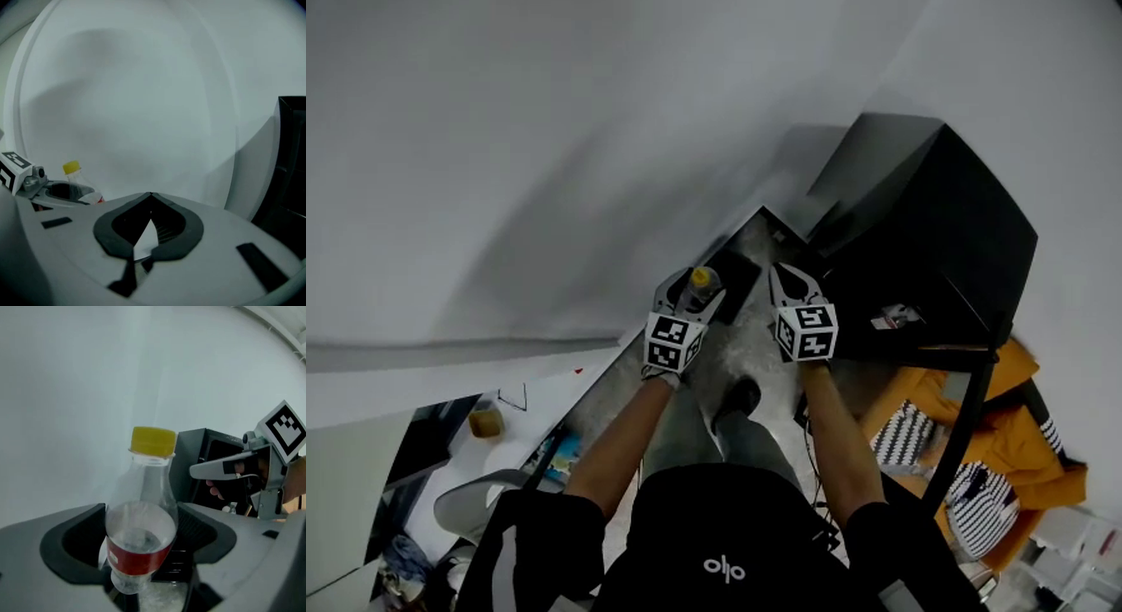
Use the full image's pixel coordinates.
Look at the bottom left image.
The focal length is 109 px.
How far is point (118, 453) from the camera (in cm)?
58.3
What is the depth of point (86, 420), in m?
0.263
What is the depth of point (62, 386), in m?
0.163
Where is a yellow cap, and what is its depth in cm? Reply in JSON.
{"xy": [153, 442], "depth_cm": 6.1}
